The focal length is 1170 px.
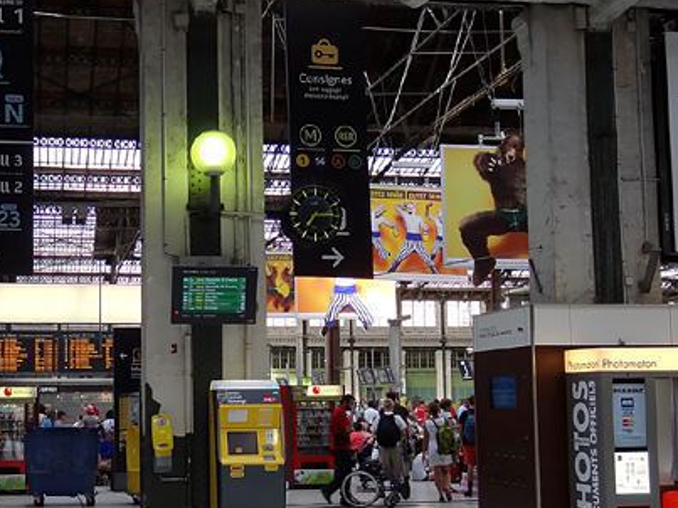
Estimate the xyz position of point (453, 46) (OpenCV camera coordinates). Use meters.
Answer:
(1.96, -3.56, 20.15)

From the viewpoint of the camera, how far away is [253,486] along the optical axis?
10978 millimetres

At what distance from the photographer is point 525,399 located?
40.3 ft

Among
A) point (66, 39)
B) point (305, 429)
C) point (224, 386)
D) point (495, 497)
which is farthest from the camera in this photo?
point (305, 429)

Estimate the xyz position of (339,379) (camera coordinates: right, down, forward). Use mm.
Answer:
(-6, 3633, 33928)

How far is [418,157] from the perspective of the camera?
26.0 meters

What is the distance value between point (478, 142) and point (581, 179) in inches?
398

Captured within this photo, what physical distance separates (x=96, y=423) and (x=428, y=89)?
9.26 metres

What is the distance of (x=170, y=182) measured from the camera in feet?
38.4

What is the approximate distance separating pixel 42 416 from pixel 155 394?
12.5 meters

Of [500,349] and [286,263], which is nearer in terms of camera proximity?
[500,349]

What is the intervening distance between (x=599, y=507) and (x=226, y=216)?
4677 millimetres

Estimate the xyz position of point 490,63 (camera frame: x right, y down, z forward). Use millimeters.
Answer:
(2641, -3340, 20595)

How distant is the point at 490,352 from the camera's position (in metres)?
13.2

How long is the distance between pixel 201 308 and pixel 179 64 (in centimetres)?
256

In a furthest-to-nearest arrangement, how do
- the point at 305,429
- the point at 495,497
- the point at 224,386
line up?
1. the point at 305,429
2. the point at 495,497
3. the point at 224,386

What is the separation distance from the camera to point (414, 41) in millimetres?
17387

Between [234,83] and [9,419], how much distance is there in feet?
41.9

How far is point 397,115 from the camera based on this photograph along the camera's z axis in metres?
23.2

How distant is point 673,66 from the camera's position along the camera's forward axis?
42.3ft

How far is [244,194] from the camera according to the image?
11.9 m

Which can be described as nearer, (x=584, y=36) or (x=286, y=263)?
(x=584, y=36)
